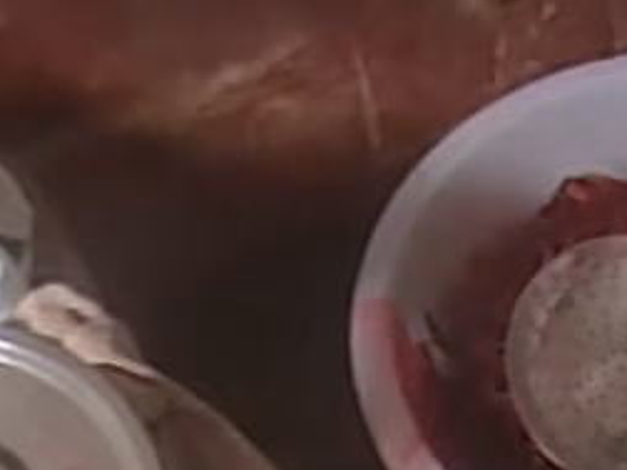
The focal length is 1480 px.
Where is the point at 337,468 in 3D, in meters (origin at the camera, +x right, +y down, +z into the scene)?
(0.022, 0.207, 1.325)

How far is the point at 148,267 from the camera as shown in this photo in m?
1.215

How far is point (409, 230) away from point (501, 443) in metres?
0.201

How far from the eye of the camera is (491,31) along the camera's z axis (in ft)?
4.162

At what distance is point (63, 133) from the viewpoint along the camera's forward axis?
3.722 feet

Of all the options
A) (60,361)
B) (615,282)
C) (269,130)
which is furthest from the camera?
(269,130)

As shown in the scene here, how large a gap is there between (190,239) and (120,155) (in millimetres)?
100

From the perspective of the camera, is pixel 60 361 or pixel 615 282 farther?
pixel 615 282

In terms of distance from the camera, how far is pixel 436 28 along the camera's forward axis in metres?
1.248

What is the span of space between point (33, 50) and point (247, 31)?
17.3 centimetres

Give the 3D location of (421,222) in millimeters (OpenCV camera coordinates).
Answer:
(88, -10, 1202)

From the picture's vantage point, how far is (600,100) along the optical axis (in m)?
1.259

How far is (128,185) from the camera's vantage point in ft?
3.873

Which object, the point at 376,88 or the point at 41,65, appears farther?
the point at 376,88

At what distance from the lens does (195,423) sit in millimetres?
821

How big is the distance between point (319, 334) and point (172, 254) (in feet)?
0.536

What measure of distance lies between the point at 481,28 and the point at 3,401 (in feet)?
2.093

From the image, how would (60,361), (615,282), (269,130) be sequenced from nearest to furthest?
(60,361) < (615,282) < (269,130)

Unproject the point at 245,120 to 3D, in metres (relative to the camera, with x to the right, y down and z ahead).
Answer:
(-0.054, -0.092, 1.208)

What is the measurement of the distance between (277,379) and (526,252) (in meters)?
0.243

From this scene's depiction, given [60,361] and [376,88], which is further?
[376,88]

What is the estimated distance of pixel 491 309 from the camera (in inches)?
47.76

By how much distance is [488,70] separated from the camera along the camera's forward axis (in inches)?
50.85
